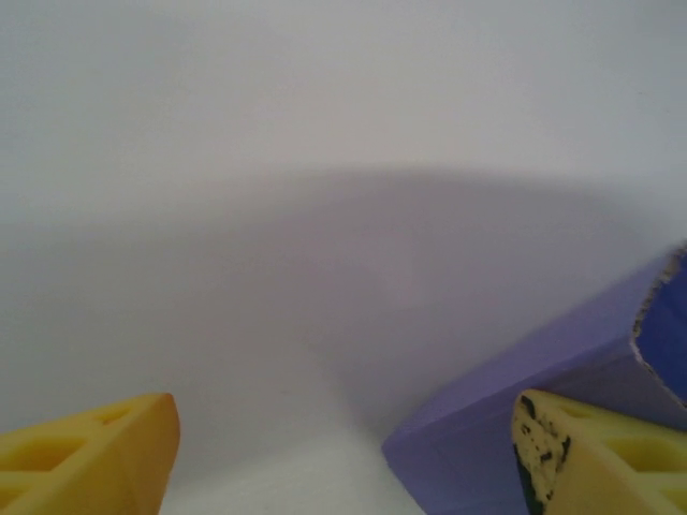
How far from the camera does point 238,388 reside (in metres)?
0.147

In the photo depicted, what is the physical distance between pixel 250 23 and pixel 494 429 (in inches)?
8.09

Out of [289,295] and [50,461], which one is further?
[289,295]

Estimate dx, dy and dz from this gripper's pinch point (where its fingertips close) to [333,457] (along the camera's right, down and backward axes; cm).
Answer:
(-0.4, 3.8, -5.8)

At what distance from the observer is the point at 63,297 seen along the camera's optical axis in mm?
135

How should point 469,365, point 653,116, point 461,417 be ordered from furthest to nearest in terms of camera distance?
1. point 653,116
2. point 469,365
3. point 461,417

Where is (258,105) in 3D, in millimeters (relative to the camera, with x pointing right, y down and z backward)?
(-37, -69, -191)

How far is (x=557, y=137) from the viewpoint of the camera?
0.276 m

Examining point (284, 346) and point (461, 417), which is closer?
point (461, 417)

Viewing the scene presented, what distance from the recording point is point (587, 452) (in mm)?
66

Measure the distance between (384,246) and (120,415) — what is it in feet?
0.436

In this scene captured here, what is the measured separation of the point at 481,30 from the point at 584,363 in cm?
27.1

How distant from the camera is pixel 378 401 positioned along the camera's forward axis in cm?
16.5

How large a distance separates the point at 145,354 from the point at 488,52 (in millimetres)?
274

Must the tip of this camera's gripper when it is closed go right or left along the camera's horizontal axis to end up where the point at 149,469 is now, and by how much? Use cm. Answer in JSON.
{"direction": "left", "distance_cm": 4.0}

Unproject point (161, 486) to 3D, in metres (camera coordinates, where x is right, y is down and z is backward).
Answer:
(-0.038, 0.049, -0.089)

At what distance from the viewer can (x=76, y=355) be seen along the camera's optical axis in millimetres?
131

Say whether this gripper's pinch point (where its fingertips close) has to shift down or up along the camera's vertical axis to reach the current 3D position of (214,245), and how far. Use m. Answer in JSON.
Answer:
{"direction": "up", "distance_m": 0.039}

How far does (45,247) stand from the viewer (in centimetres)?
13.8

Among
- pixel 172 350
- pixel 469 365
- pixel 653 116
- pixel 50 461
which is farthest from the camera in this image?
pixel 653 116

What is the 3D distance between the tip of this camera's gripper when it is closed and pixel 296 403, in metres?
0.065

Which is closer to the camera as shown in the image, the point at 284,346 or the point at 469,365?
the point at 284,346

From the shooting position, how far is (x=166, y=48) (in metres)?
0.182

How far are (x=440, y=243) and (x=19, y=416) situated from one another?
0.173 metres

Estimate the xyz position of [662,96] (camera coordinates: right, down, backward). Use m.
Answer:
(0.279, -0.139, -0.360)

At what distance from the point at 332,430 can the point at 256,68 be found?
0.535 feet

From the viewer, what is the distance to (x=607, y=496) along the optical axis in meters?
0.062
